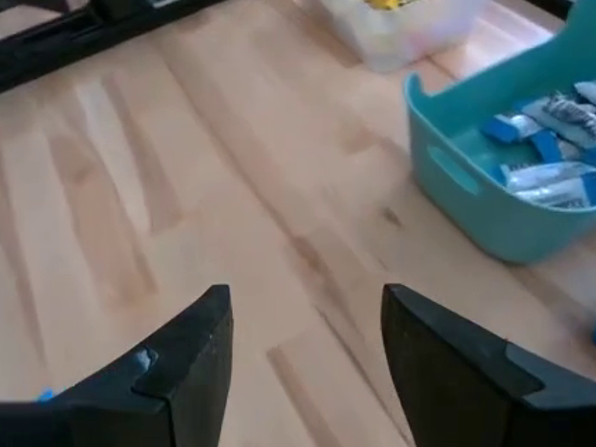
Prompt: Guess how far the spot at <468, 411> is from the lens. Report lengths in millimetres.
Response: 71 millimetres.

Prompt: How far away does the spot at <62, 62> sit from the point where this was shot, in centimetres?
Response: 50 centimetres.

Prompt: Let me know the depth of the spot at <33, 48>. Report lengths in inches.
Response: 19 inches.

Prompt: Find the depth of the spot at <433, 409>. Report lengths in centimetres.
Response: 8 centimetres.

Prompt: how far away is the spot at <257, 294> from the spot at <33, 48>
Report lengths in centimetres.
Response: 40 centimetres.

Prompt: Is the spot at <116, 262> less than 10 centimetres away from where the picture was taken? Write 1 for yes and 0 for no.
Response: 0

